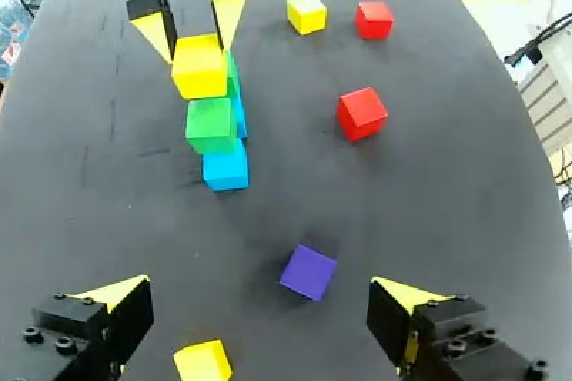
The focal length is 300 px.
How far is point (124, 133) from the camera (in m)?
0.274
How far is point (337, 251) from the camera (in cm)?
22.1
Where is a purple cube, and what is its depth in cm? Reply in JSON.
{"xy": [305, 273], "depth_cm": 19.0}
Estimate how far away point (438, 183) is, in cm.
23.0
